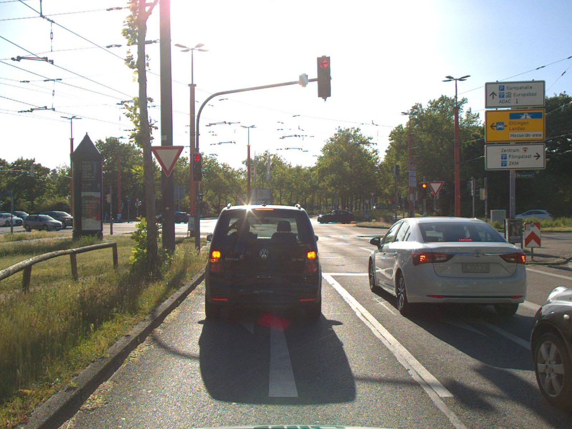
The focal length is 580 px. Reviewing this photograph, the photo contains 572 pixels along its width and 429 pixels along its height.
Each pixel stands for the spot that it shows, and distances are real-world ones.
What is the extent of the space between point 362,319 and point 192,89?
33604 millimetres

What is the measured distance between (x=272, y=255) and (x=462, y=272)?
2.72 m

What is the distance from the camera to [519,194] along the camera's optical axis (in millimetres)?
72813

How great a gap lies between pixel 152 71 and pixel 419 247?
6959 millimetres

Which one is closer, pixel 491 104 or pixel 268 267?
pixel 268 267

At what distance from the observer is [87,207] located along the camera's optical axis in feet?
95.8

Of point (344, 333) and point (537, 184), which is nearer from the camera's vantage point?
point (344, 333)

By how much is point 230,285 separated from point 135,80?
6226mm

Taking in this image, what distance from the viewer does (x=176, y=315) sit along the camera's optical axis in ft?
27.9

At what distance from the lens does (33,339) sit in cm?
587

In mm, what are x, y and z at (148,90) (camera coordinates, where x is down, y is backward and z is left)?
(-2517, -12235, 2943)

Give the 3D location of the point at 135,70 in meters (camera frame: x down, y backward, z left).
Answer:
(-2.94, -12.25, 3.21)

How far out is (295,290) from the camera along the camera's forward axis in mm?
8000

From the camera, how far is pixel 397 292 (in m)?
9.78

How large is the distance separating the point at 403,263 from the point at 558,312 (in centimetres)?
423

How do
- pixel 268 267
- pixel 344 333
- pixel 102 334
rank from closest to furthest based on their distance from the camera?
pixel 102 334, pixel 344 333, pixel 268 267

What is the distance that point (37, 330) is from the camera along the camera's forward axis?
5.80 meters

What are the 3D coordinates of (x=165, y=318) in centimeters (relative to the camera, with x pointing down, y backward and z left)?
(140, -808, 169)

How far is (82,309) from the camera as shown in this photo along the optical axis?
6789 mm

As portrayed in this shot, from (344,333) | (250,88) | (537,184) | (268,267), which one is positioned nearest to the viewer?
(344,333)

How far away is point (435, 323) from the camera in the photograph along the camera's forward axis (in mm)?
8299

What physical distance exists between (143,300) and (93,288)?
1238mm

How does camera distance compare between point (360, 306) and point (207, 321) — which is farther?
point (360, 306)
